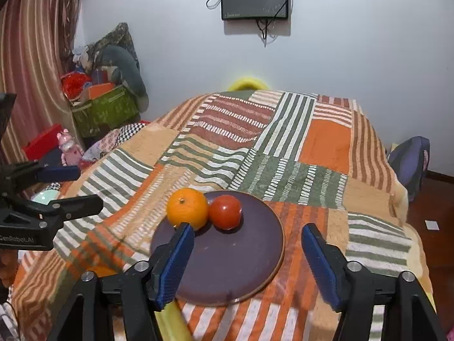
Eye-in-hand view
- Is a finger opening of 60 millimetres wide enough for the red tomato @ 226,208?
- Yep
- To be placed on the red tomato @ 226,208, does the dark purple plate @ 229,266 have to go down or up in the frame?
- Up
- Toward the red tomato @ 226,208, how far does the orange @ 187,205 need to go in each camera direction: left/right, up/down, forward/back? No need to be exact.
- Right 55 millimetres, down 4 millimetres, forward 5 millimetres
